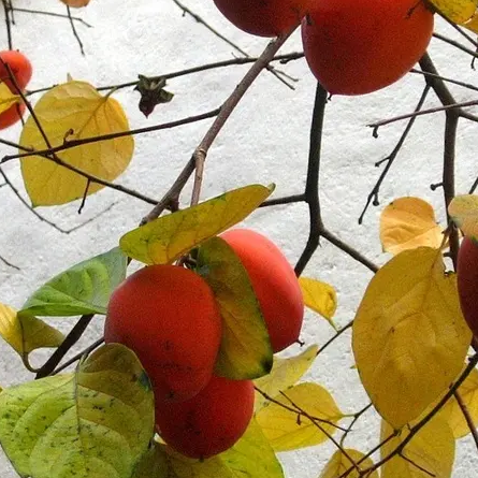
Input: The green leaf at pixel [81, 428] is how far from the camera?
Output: Close to 73.1 centimetres.
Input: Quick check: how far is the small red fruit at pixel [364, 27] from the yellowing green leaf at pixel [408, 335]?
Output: approx 16.9 centimetres
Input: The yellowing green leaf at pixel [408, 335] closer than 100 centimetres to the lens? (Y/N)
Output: Y
